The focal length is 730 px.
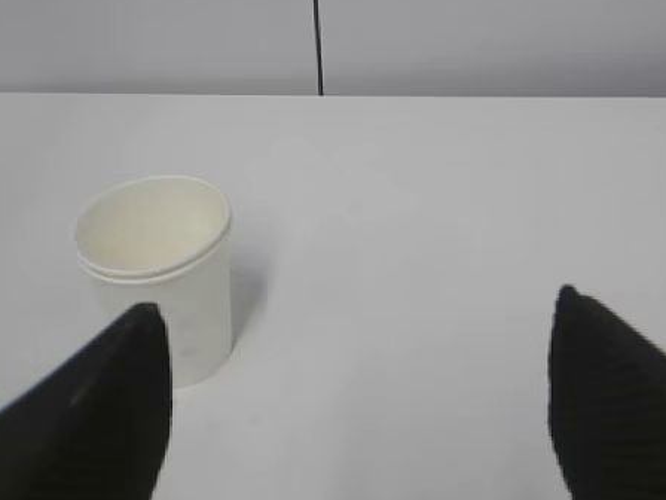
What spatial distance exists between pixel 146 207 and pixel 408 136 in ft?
0.745

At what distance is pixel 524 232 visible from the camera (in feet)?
1.467

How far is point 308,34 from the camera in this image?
0.608 metres

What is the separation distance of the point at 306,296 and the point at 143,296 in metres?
0.114

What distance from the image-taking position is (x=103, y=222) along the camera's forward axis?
0.359 m

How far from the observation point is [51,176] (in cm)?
51.9

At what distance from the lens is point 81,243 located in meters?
0.332

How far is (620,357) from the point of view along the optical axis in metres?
0.096

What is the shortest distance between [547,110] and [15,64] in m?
0.461

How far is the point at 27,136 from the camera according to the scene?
22.07 inches

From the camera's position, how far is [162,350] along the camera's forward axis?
117mm

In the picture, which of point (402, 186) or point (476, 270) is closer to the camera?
point (476, 270)

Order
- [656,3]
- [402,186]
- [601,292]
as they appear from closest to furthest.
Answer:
[601,292], [402,186], [656,3]

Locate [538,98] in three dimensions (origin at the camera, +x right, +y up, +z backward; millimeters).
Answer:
(166, 122, -576)

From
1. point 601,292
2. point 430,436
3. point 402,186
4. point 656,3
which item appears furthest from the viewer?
point 656,3

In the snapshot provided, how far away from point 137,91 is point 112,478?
23.74 inches

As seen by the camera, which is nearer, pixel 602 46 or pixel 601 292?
pixel 601 292

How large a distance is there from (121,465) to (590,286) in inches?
13.92

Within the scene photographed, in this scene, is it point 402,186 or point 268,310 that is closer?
point 268,310

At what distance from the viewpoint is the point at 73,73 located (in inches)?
25.67

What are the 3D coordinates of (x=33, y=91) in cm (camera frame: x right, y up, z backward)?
(-27.0, 14.4, -66.7)

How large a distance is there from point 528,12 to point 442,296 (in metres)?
0.298

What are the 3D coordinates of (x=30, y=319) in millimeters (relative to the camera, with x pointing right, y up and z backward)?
(-164, -37, -412)
